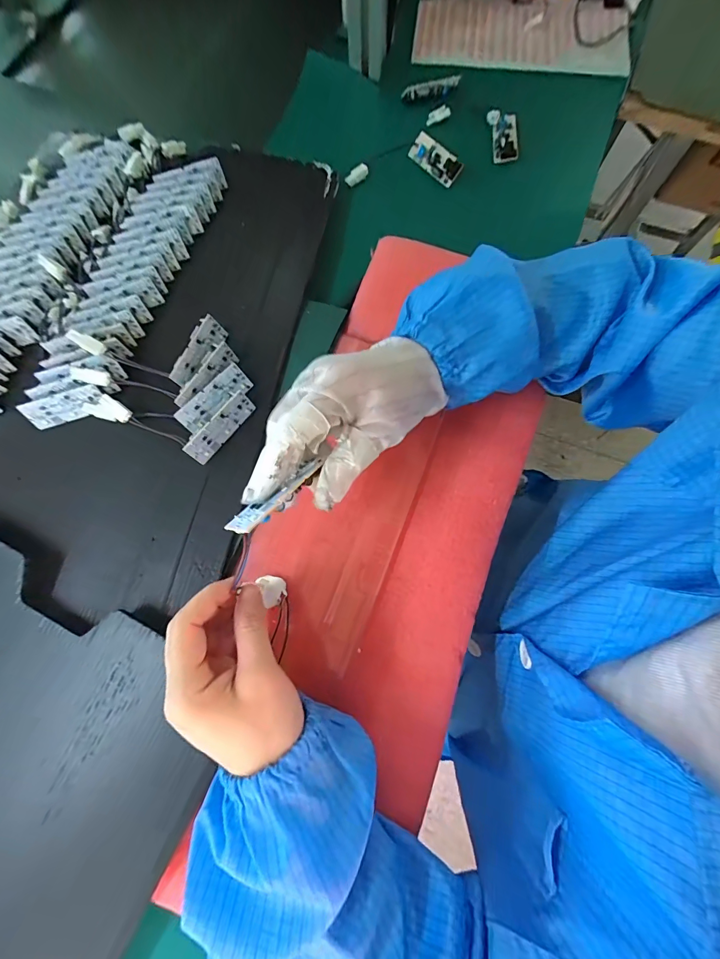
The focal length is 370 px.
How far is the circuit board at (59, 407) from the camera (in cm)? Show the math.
Edges: (24, 417), (101, 393)
Actual span ≈ 6.8 cm
Apparent span = √((101 − 24)² + (417 − 393)²) = 81 px
Depth = focal length × actual span / apparent span = 370 × 6.8 / 81 = 31.1 cm
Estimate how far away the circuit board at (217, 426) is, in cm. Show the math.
Edges: (249, 398), (190, 457)
Actual span ≈ 6.8 cm
Apparent span = √((249 − 190)² + (457 − 398)²) = 83 px
Depth = focal length × actual span / apparent span = 370 × 6.8 / 83 = 30.3 cm
